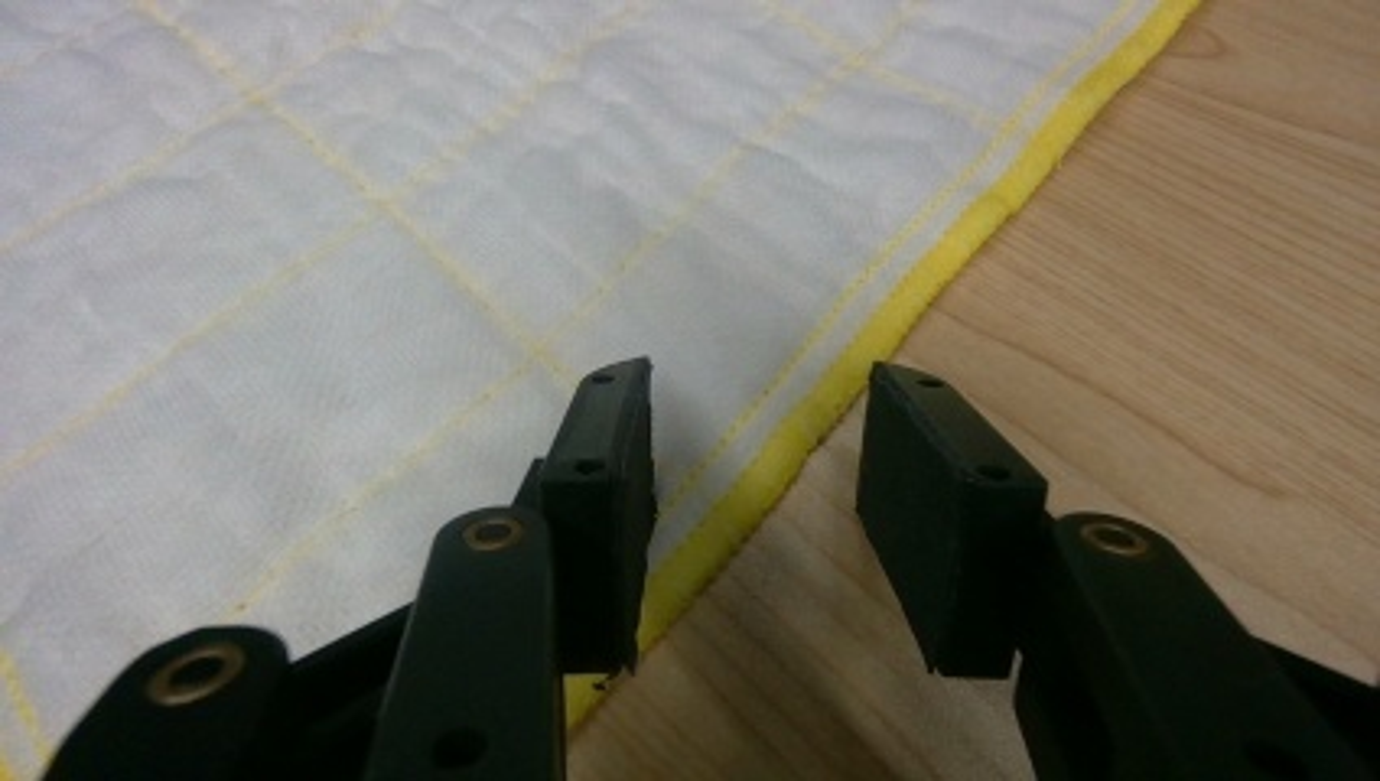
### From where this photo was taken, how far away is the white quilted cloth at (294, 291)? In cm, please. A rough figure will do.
Looks like 14cm.

